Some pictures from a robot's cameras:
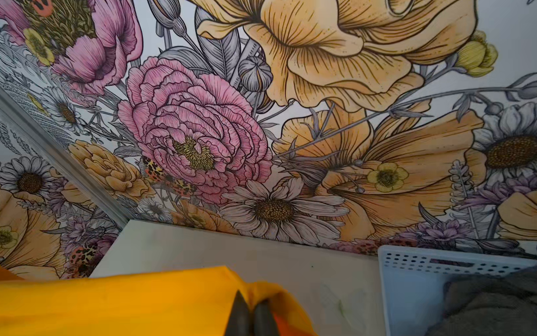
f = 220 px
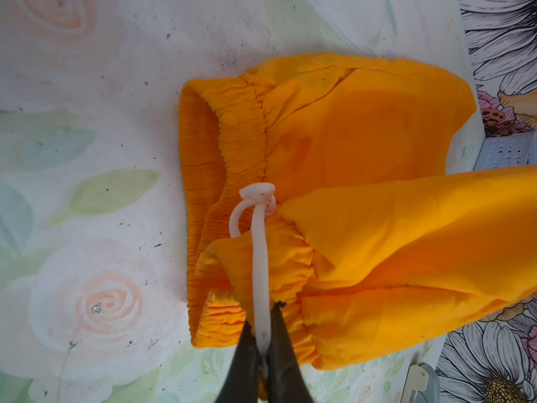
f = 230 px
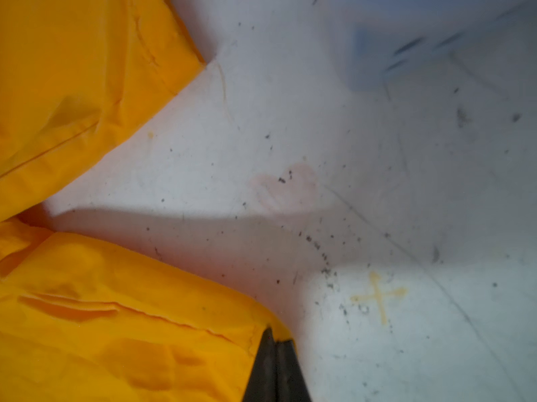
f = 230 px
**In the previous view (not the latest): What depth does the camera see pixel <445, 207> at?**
about 13.0 cm

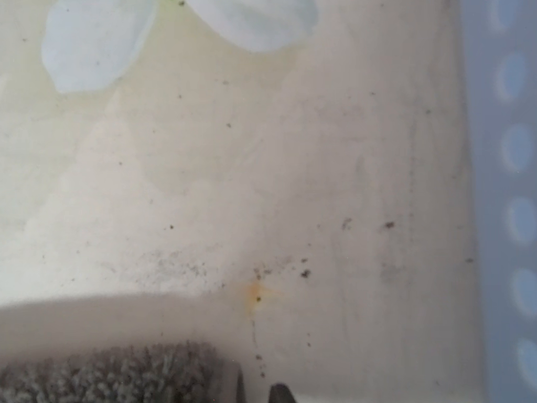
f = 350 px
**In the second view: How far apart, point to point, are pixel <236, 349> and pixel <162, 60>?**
about 17.1 cm

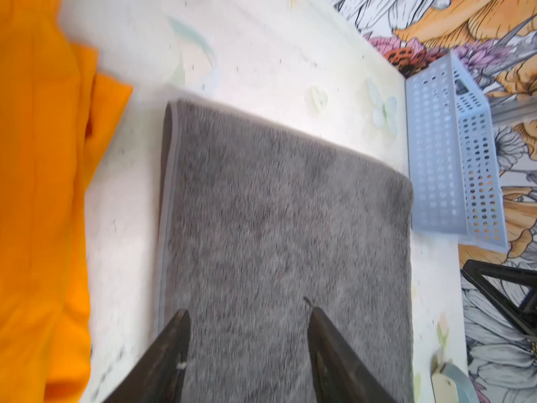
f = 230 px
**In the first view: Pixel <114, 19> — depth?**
about 32.6 cm

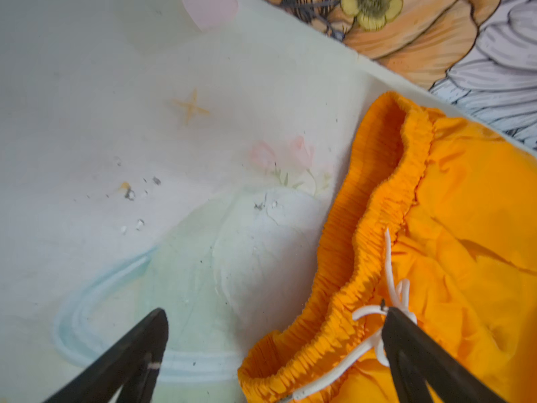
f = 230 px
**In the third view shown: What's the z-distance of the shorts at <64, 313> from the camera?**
about 15.5 cm

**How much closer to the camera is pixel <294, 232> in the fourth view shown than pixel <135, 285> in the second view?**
6.1 cm

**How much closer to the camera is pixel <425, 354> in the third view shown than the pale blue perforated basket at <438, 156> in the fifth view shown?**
33.4 cm

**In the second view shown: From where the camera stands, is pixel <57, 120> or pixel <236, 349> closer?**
pixel <236, 349>

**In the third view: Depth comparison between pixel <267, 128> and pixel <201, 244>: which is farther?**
pixel <201, 244>

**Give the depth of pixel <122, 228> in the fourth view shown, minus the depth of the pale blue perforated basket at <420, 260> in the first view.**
-35.8 cm

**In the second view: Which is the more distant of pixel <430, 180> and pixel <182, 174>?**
pixel <182, 174>

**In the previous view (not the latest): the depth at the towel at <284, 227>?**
about 25.4 cm

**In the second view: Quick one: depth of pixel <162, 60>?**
about 15.4 cm

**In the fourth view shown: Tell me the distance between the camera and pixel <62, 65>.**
about 10.8 cm

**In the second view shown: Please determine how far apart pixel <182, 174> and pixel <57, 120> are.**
about 7.6 cm

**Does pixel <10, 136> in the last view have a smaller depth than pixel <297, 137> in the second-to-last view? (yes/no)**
yes

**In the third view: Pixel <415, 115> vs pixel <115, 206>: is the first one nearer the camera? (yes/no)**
yes

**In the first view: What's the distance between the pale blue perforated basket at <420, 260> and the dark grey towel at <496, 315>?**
about 11.5 cm

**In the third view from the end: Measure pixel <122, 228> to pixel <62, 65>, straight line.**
about 5.4 cm

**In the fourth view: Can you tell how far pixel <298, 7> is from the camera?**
about 10.8 cm

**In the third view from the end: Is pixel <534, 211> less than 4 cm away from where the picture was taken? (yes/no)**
no

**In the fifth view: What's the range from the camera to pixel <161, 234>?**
about 17.2 cm

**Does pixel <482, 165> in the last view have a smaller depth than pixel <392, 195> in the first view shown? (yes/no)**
yes

